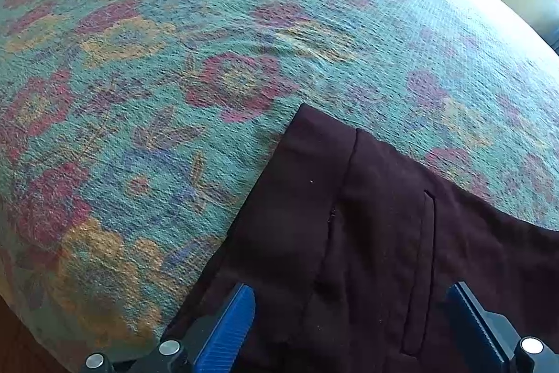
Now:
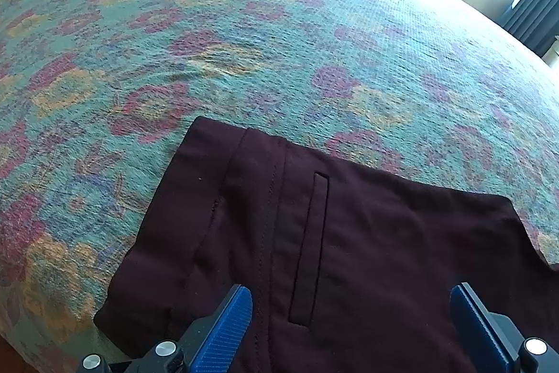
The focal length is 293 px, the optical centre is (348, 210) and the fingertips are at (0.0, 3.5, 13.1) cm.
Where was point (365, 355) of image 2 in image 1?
out of view
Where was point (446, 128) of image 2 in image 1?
[520, 156]
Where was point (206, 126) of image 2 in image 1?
[315, 117]
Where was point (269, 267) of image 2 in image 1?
[389, 294]
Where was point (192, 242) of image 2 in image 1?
[310, 262]
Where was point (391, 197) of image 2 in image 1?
[482, 224]
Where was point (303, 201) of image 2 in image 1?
[416, 221]
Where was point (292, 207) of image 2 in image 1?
[407, 227]
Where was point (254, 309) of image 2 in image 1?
[372, 339]
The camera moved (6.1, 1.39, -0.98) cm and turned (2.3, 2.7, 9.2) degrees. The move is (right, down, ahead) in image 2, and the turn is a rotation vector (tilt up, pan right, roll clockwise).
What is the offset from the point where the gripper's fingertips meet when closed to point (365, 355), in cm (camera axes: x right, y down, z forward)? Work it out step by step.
In image 1: out of view, so can't triangulate
Estimated depth ≈ 14.1 cm
Right of the camera ≈ 0.9 cm
Down from the camera ≈ 7.6 cm
From the fingertips = (right, down, depth) − fingertips = (0.9, 7.6, 14.1) − (0.0, 3.5, 13.1) = (0.9, 4.1, 1.0) cm
Between the fingers? no
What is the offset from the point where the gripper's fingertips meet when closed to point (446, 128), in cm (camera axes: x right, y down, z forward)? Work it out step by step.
In image 1: (520, 156)
Lens distortion: too large to triangulate
Estimated depth ≈ 32.3 cm
Right of the camera ≈ 11.5 cm
Down from the camera ≈ -9.7 cm
From the fingertips = (right, down, depth) − fingertips = (11.5, -9.7, 32.3) − (0.0, 3.5, 13.1) = (11.5, -13.2, 19.2) cm
Between the fingers? no
